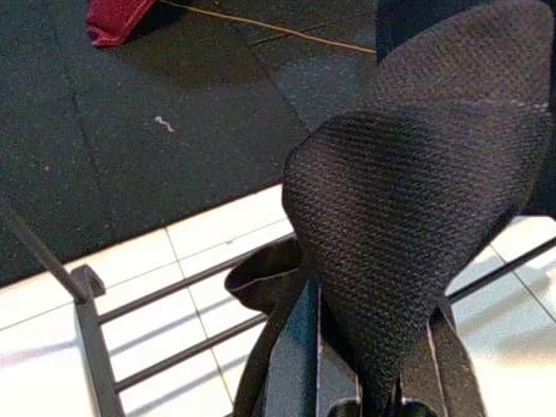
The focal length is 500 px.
Compare the depth of the spot at pixel (500,331) and the spot at pixel (455,182); which is closer to the camera?
The spot at pixel (455,182)
The spot at pixel (393,300) closer than 0.2m to the lens? Reply YES or NO.
YES
How far does the camera sit from the spot at pixel (423,238)? In metres, please. Roughly is fine.
0.06m
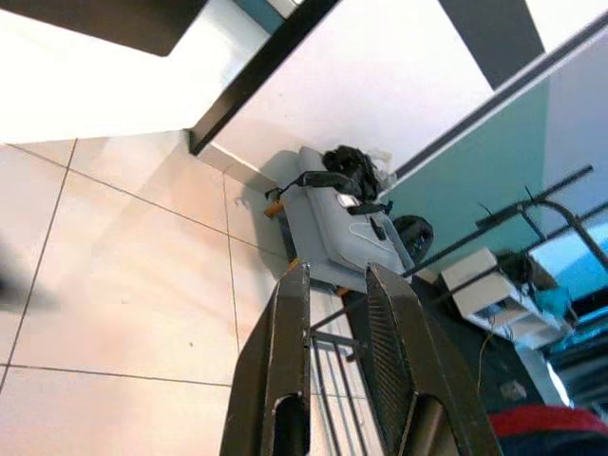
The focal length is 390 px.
Compare the depth of the spot at pixel (35,153) and the spot at pixel (461,27); which is closer to the camera?
The spot at pixel (35,153)
The spot at pixel (32,334) closer than 0.52m to the lens? Reply YES or NO.
NO
How far does the camera sit from the spot at pixel (585,47)? In metres, please. Roughly is fine.
1.33m
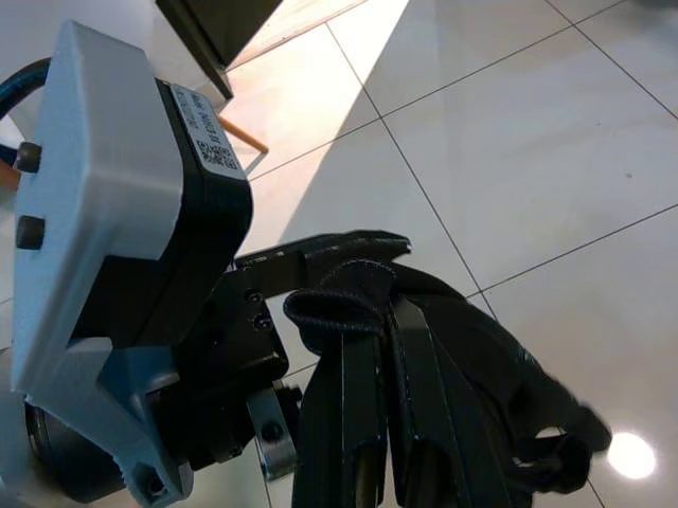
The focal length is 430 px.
Compare the depth of the spot at pixel (106,169) and the spot at pixel (626,215); which is closer to the camera?
The spot at pixel (106,169)
The spot at pixel (471,242) closer than 0.5m to the lens? Reply YES or NO.
NO
How far does the camera sit from the spot at pixel (566,487)? In metres, please. Roughly is fine.
0.23m
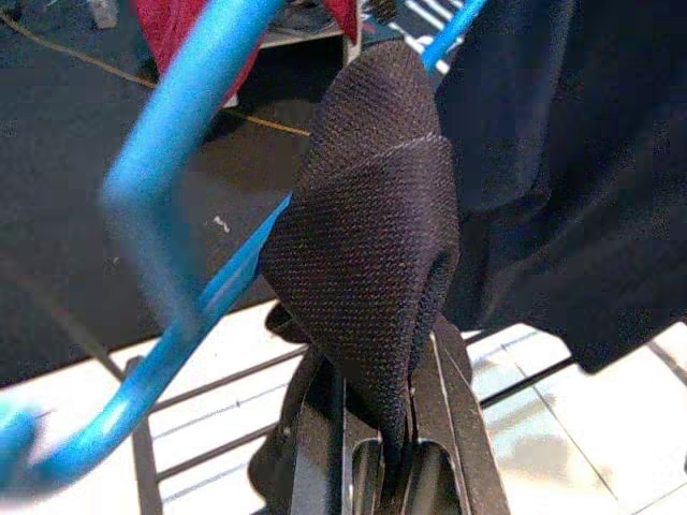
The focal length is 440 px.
Compare the depth of the spot at pixel (397,249) and the spot at pixel (653,381); which is closer to the camera?
The spot at pixel (397,249)
The spot at pixel (355,238) closer than 0.12m to the lens? Reply YES or NO.
YES
How far does the camera sit from the spot at pixel (417,353)? In metres, please. Roughly is fine.
0.07m
